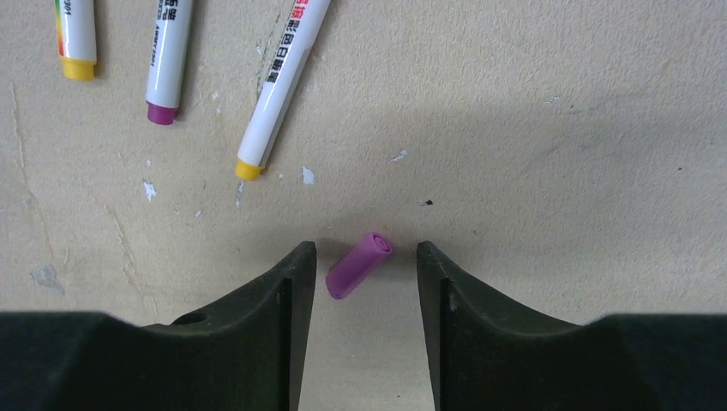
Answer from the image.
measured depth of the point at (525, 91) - 12 cm
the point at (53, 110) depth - 15 cm
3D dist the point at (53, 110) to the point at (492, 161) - 17 cm
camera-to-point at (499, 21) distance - 12 cm
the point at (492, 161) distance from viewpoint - 13 cm
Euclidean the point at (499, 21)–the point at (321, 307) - 13 cm
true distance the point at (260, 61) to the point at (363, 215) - 7 cm
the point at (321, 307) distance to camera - 17 cm
